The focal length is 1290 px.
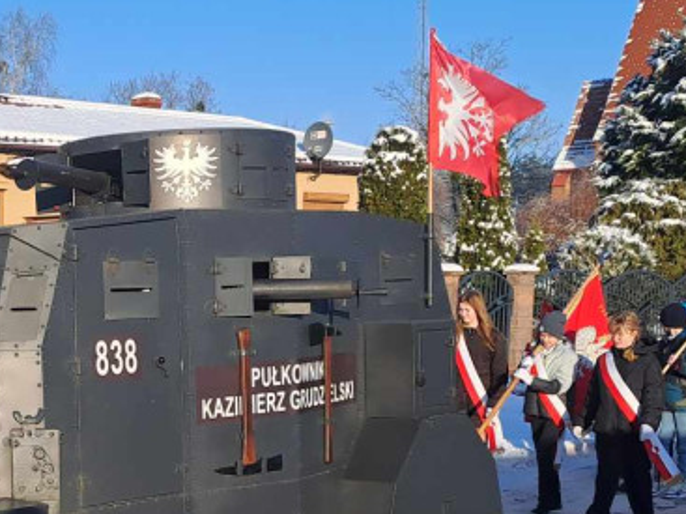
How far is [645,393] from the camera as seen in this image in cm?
1106

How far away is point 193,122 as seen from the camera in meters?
30.6

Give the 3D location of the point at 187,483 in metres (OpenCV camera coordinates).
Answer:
(-0.75, 1.10, 6.24)

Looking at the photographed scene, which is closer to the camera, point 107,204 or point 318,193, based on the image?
point 107,204

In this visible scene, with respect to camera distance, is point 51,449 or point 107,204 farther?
point 107,204

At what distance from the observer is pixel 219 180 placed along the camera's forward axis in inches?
272

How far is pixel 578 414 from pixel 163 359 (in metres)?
7.06

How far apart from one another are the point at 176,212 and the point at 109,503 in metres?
1.46

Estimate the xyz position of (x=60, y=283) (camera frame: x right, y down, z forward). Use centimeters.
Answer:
(-126, 11, 571)

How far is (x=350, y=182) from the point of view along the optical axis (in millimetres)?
32147

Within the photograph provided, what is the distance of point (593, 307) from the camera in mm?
12554

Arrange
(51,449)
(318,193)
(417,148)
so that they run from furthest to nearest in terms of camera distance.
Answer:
(318,193)
(417,148)
(51,449)

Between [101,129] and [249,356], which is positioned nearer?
[249,356]

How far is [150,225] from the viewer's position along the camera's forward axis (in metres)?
6.18

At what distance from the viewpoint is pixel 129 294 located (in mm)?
6036

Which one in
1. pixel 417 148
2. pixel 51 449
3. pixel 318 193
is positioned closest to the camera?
pixel 51 449

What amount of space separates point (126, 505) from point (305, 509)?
126cm

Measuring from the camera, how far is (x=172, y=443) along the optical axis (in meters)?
6.16

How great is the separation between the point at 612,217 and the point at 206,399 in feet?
74.4

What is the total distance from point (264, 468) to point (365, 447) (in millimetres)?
792

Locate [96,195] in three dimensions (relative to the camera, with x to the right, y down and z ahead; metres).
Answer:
(-1.38, -0.35, 7.17)

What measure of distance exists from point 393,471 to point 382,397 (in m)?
0.57

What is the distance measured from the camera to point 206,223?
6.43 meters
